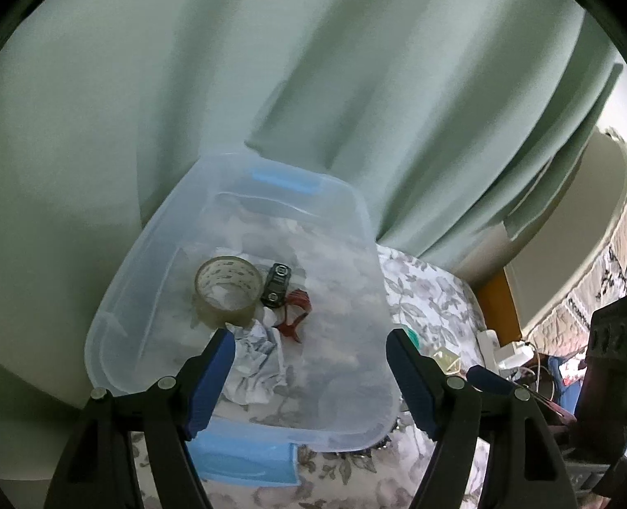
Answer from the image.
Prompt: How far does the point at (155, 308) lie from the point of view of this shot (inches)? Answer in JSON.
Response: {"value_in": 11.2}

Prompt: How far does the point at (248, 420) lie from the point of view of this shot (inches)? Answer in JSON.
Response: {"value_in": 9.3}

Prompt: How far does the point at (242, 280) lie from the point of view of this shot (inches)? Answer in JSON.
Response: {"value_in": 13.4}

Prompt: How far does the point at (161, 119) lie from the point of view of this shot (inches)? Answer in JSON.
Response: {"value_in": 10.7}

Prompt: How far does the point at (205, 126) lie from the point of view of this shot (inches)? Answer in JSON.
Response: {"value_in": 11.0}

